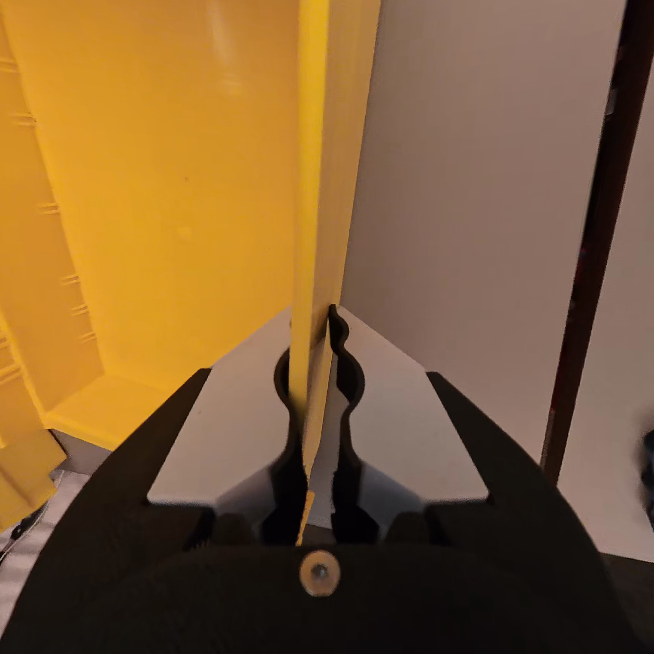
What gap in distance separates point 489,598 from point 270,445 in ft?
0.148

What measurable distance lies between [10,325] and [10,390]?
4.2 cm

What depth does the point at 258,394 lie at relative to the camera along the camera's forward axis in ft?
0.286

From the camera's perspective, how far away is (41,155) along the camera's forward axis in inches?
7.62

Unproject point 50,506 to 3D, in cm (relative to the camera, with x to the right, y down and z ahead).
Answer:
(-38.9, 25.5, 48.1)

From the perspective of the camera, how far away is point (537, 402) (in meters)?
0.182

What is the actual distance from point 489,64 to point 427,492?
149mm

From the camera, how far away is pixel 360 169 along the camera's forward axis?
159mm

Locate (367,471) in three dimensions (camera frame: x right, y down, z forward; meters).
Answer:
(0.008, 0.029, 0.068)

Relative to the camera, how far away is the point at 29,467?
1.110ft

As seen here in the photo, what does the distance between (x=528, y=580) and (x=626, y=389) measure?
7.92 inches

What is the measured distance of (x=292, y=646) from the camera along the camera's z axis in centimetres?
4.2

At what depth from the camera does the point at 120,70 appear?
16.1 cm

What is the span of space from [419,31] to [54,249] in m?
0.225

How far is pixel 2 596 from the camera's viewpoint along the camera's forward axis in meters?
0.437

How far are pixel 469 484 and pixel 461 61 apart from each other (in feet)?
0.481

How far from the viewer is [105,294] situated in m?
0.226

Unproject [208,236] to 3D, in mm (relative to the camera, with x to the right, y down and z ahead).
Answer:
(-63, -48, 186)
